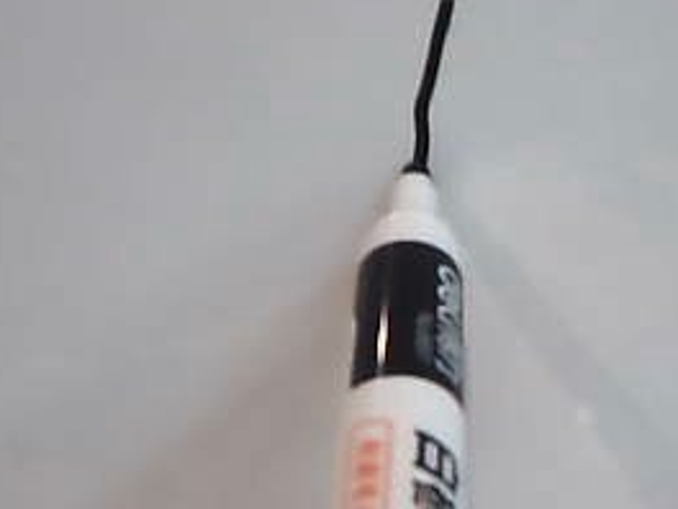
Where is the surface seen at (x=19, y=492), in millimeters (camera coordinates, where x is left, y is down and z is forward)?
(65, 49, 246)

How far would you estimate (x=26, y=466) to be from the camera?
0.798 ft

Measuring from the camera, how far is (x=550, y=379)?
0.18 meters

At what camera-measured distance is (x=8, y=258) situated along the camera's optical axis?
229mm

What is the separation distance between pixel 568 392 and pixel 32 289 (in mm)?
106

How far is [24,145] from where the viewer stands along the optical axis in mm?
220

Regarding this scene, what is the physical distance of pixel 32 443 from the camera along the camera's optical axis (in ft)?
0.79

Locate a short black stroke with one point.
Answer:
[432,78]

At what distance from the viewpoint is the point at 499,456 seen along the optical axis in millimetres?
188

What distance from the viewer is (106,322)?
22.2 cm

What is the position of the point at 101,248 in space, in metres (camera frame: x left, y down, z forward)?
(0.042, -0.001, 0.218)

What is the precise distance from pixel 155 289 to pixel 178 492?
4.0cm

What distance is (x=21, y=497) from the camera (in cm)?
24.6
